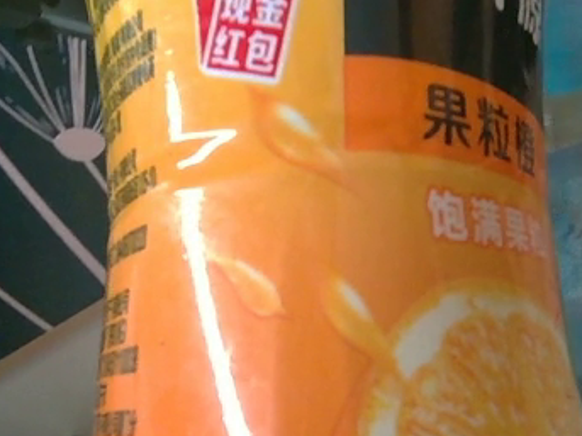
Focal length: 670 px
Point 285,5 further away than point 19,413? True or false?
False.
distance camera point 73,109
Give it in cm. Leave out the unit.
60.6
Tell me the distance between point 73,109 and point 285,5. Give it in cm. Leave out the unit.
58.1
